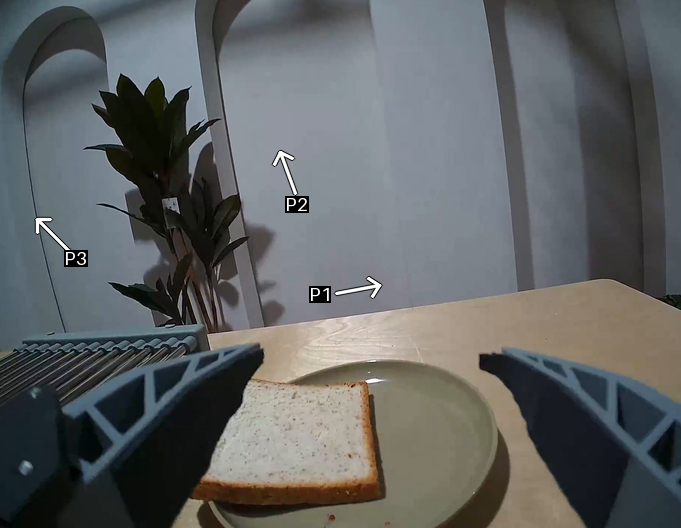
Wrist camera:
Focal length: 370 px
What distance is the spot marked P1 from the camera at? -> 1.87 m.
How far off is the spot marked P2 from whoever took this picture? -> 1.80 m.
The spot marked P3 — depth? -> 2.01 m.
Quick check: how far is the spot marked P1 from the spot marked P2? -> 0.84 m.
